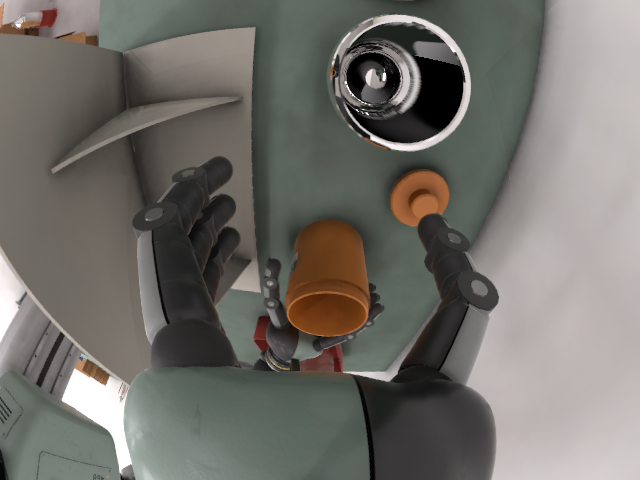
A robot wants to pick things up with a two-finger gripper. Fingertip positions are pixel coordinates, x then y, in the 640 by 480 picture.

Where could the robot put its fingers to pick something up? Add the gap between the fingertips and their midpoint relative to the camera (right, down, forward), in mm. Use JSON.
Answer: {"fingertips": [[364, 116], [371, 38]], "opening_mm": 90, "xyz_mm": [51, -172, 216]}

